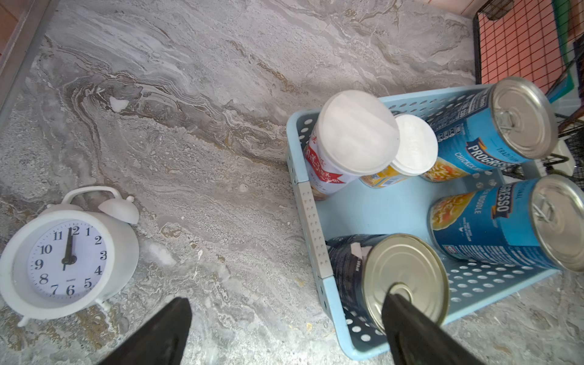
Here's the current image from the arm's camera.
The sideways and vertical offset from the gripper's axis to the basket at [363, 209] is 10.2 cm to the right and 6.3 cm down.
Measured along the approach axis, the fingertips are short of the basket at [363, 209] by 16.8 cm.
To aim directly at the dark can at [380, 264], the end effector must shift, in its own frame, down.
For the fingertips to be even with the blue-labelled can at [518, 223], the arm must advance 9.2 cm.
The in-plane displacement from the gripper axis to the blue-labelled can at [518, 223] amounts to 21.5 cm to the right and 2.8 cm down.
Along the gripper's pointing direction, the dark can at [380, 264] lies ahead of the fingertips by 4.9 cm.
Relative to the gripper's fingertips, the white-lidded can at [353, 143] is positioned 4.9 cm to the right, 4.5 cm up and 8.6 cm forward.
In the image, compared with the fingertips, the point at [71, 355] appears lower.
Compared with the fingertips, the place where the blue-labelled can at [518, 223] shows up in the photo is higher.
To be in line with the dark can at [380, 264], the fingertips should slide 6.9 cm to the right.
